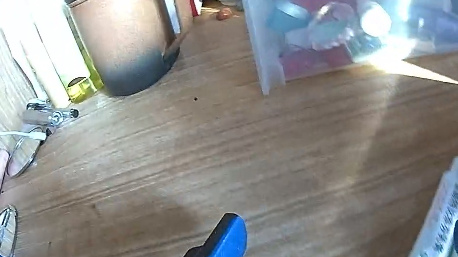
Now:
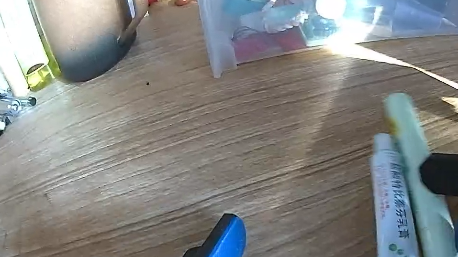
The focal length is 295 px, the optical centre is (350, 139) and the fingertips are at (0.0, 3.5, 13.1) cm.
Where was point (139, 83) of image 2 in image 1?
[187, 98]
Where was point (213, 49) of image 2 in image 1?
[261, 66]
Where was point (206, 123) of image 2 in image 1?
[258, 140]
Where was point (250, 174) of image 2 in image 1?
[304, 190]
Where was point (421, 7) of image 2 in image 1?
out of view
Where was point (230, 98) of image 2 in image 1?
[280, 114]
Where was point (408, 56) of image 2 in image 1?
[450, 71]
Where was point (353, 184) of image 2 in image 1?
[403, 200]
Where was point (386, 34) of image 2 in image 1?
[430, 49]
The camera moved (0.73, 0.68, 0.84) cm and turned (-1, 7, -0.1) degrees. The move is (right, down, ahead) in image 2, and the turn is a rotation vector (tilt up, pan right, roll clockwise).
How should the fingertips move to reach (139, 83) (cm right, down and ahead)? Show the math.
In image 1: (187, 98)
Lens distortion: too large to triangulate
Depth by eye ≈ 17.9 cm
Right of the camera ≈ -16.1 cm
Down from the camera ≈ -4.3 cm
From the fingertips = (right, down, depth) - fingertips = (-16.1, -4.3, 17.9) - (0.0, 3.5, 13.1) = (-16.1, -7.8, 4.8) cm
Would the fingertips close on that exact spot? no
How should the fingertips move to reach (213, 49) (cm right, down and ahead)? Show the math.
In image 1: (261, 66)
Lens distortion: too large to triangulate
Depth by eye ≈ 17.2 cm
Right of the camera ≈ -9.0 cm
Down from the camera ≈ -5.9 cm
From the fingertips = (right, down, depth) - fingertips = (-9.0, -5.9, 17.2) - (0.0, 3.5, 13.1) = (-9.0, -9.4, 4.1) cm
Would the fingertips close on that exact spot? no
